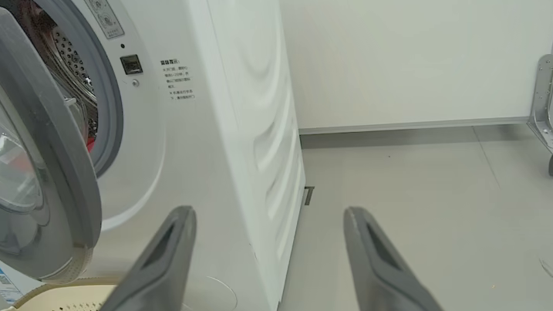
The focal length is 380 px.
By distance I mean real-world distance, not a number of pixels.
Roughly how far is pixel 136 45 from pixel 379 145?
0.879 m

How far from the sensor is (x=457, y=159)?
3.471 ft

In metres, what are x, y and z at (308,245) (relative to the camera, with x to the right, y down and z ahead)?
(0.068, 0.198, 0.833)

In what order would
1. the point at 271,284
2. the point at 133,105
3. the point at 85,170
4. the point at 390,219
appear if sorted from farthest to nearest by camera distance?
the point at 390,219
the point at 271,284
the point at 133,105
the point at 85,170

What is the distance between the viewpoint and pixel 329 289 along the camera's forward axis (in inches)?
28.25

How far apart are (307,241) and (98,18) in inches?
23.47

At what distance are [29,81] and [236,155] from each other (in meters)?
0.254

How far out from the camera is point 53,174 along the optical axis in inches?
13.05

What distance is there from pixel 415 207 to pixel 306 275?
320mm

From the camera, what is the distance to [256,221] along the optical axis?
1.833ft

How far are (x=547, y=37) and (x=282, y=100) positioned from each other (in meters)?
0.641

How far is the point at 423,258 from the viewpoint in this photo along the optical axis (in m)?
0.755

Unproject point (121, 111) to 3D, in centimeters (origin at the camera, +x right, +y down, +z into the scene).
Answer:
(-20.2, -5.7, 49.5)

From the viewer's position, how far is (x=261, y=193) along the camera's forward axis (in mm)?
590

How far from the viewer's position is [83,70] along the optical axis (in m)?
0.510

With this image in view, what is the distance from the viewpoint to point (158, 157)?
507mm

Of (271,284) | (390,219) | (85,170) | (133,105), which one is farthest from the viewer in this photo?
(390,219)

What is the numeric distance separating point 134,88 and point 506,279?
0.693 m

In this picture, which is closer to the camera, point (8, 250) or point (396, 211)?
point (8, 250)

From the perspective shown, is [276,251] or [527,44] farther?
[527,44]

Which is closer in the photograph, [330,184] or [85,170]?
[85,170]

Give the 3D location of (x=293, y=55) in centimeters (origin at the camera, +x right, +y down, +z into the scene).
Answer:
(3.8, -25.0, 102.6)

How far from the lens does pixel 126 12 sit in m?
0.427
